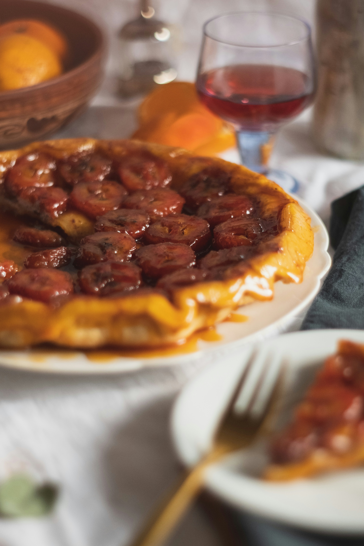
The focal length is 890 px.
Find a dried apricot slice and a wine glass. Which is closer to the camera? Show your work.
Dried apricot slice: pixel (180, 231), depth: about 49.7 cm
Wine glass: pixel (256, 80), depth: about 60.3 cm
Comparison: 49.7 < 60.3
Closer: dried apricot slice
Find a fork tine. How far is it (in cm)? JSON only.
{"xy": [251, 382], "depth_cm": 41.4}
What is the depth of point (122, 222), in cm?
50.5
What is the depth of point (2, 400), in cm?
43.9
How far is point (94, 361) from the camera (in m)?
0.43
